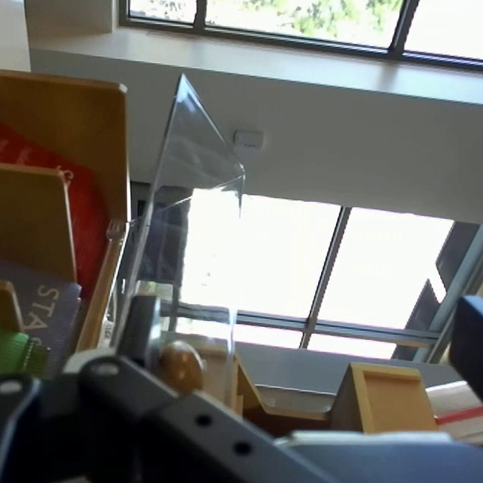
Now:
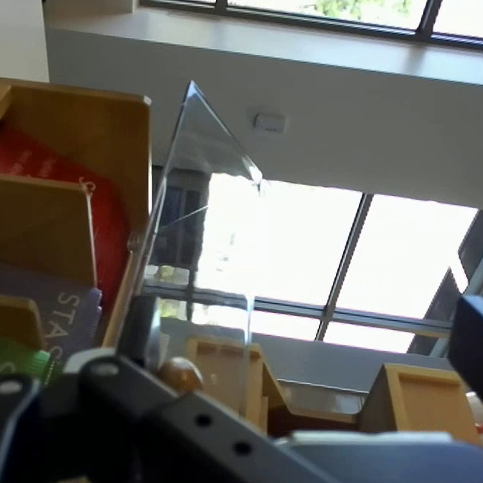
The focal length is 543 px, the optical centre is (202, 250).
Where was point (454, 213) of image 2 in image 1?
[431, 225]
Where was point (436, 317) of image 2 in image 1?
[417, 327]
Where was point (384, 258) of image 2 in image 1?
[364, 270]
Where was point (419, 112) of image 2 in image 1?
[393, 127]
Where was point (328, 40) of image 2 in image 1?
[304, 58]
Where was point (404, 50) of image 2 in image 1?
[378, 68]
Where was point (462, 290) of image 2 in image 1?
[440, 300]
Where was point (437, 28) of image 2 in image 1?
[408, 46]
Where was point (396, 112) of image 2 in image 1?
[370, 127]
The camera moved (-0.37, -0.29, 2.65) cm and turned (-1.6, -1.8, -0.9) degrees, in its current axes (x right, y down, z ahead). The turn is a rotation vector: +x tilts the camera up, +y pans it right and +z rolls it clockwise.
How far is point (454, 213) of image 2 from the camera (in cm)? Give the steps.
Match in image 1: (431, 225)
Lens distortion: small
Without the rotation = (431, 225) rotated by (1.6, 1.8, 0.9) degrees = (452, 213)
Shift in x = 452 - 454 = -2 px, too small to triangulate
Estimated depth ≈ 278.2 cm
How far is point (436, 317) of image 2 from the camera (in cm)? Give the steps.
Match in image 1: (417, 327)
Lens distortion: small
Without the rotation = (417, 327) rotated by (1.6, 1.8, 0.9) degrees = (435, 316)
Shift in x = 435 - 436 = -1 px, too small to triangulate
Estimated depth ≈ 326.6 cm
